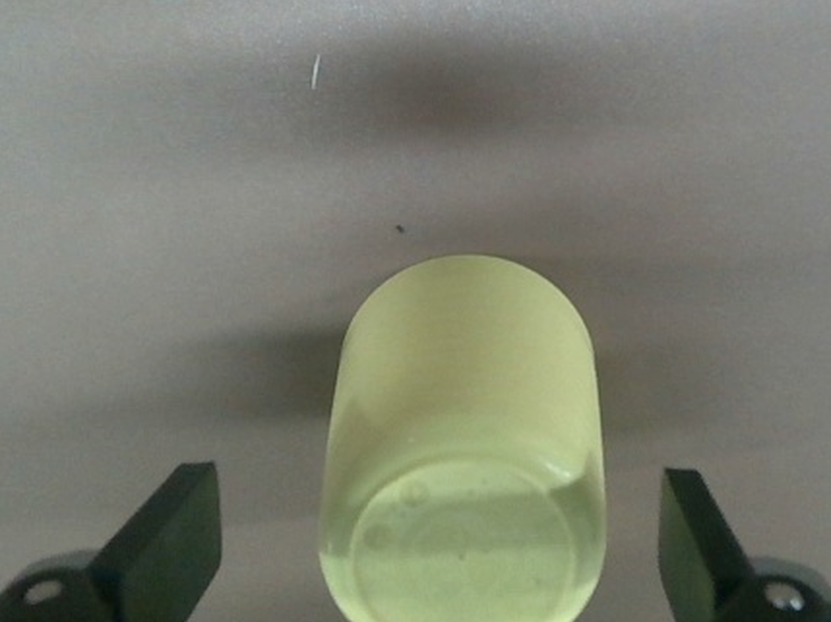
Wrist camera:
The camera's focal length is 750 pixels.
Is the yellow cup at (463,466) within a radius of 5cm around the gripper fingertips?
yes
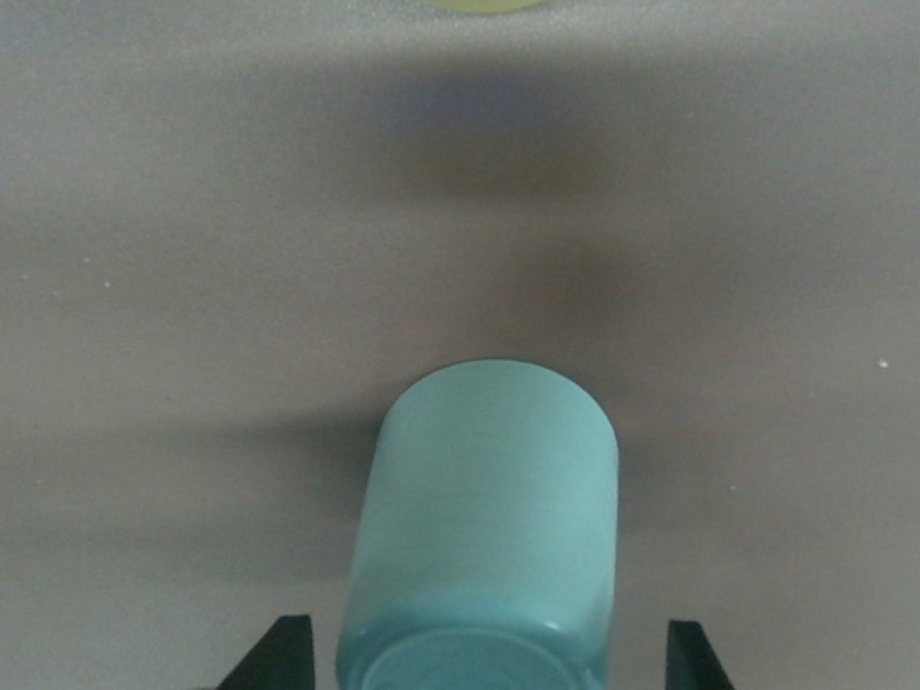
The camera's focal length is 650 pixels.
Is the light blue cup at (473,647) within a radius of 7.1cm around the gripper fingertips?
yes
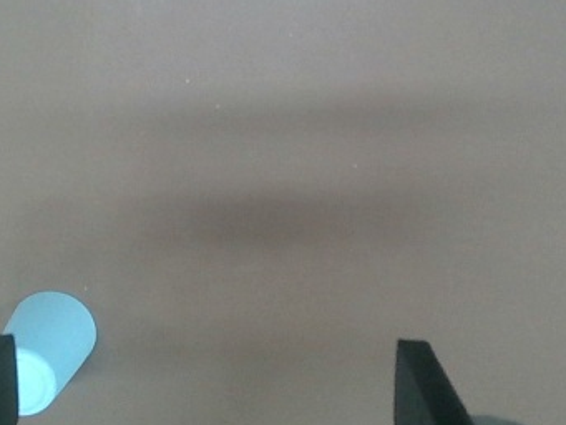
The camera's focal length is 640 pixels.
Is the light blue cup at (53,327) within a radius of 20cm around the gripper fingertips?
no
